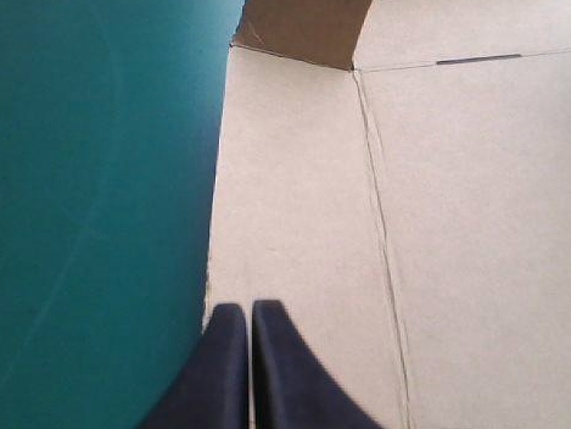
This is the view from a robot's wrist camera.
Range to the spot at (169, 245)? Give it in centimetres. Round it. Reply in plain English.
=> Measured from the camera, the spot at (169, 245) is 37cm away.
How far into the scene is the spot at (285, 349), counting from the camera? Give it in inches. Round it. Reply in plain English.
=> The spot at (285, 349) has a depth from the camera of 4in.
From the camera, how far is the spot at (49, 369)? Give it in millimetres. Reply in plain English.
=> From the lens, the spot at (49, 369) is about 307mm away.
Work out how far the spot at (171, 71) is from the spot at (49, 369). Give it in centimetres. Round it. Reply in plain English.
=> Taking depth into account, the spot at (171, 71) and the spot at (49, 369) are 29cm apart.
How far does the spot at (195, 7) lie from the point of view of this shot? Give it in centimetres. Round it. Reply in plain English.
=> Along the camera's viewing axis, the spot at (195, 7) is 60cm out.
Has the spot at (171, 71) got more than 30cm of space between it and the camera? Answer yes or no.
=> Yes
